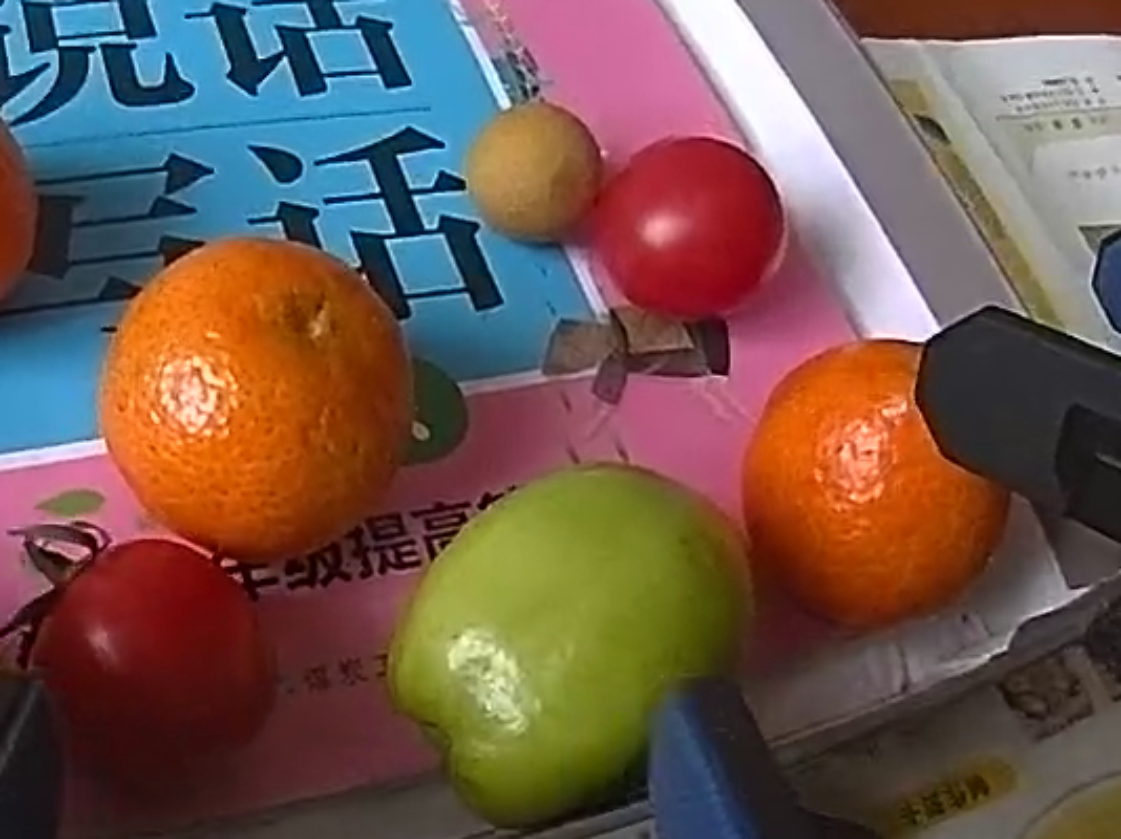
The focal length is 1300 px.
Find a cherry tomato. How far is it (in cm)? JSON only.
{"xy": [691, 233], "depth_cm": 20.4}
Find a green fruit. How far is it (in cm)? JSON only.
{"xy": [599, 584], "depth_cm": 14.5}
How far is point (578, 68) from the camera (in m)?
0.253
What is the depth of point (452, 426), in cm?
20.0
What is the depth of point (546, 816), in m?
0.143
